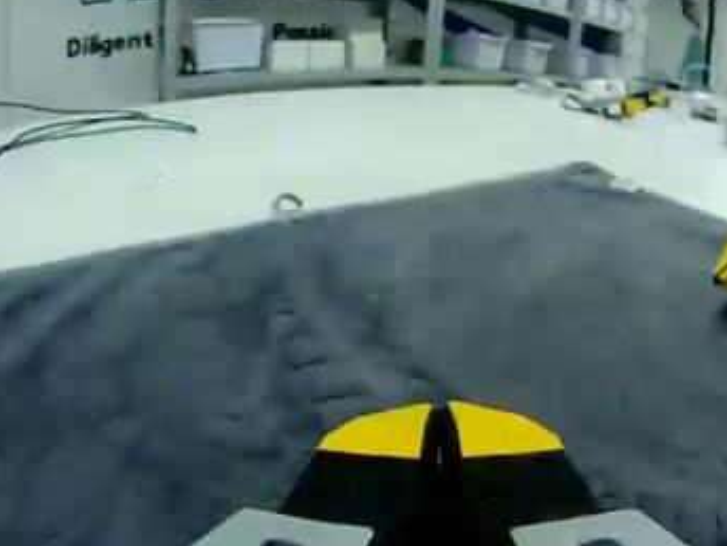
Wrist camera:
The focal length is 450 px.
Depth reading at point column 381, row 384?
Approximately 186 mm.
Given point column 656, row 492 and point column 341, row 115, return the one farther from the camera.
Point column 341, row 115.
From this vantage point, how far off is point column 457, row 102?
Approximately 960 mm.
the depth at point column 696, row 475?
Approximately 125 mm.
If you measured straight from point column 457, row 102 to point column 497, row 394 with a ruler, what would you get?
Approximately 911 mm.
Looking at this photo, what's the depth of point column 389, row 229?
Approximately 325 mm.
